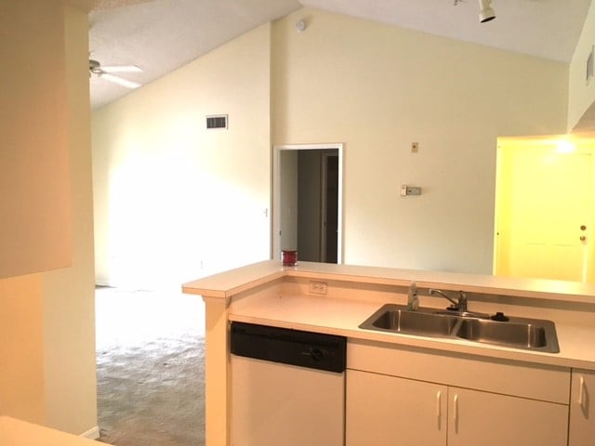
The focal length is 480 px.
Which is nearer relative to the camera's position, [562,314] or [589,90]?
[562,314]

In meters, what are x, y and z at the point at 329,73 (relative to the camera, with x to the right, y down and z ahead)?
(0.38, -1.79, 5.77)

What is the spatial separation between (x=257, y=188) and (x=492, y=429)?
4715 mm

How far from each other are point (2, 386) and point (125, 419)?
204 centimetres

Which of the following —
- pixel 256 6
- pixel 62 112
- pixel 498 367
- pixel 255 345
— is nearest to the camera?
pixel 62 112

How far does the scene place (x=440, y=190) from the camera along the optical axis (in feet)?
17.6

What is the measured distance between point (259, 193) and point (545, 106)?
3.38 m

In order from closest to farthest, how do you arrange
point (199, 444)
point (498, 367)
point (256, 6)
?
point (498, 367) < point (199, 444) < point (256, 6)

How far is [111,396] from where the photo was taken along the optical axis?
3590 mm

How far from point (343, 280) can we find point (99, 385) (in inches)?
91.3

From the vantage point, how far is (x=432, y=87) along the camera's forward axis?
17.3 ft

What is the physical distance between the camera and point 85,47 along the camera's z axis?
9.28ft

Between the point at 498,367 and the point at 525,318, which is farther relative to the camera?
the point at 525,318

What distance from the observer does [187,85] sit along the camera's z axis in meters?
6.54

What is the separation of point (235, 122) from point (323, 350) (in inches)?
183

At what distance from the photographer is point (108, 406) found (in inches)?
134

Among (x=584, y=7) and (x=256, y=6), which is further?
(x=256, y=6)

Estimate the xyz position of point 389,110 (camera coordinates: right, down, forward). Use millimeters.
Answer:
(1046, -1290, 5512)

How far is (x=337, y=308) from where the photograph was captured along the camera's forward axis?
253cm

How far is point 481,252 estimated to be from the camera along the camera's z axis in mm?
5195

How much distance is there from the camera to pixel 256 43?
609cm

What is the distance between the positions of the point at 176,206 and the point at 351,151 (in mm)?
2673

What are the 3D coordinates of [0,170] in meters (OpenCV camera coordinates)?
(-0.50, -0.09, 0.81)
